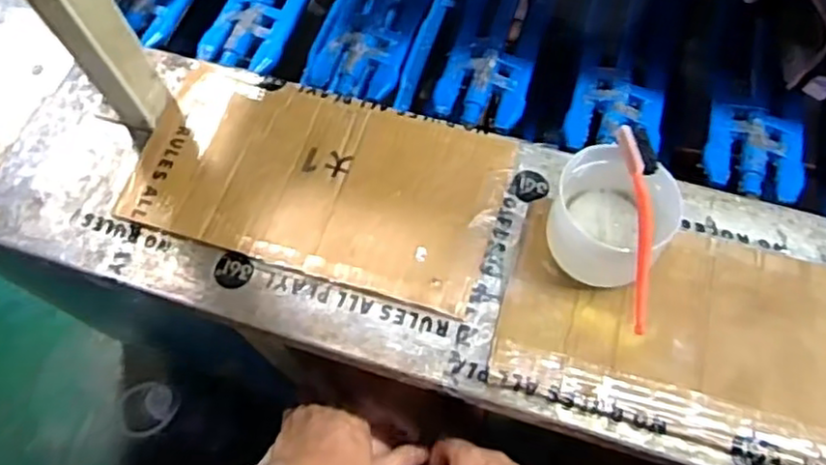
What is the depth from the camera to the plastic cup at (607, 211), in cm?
55.1
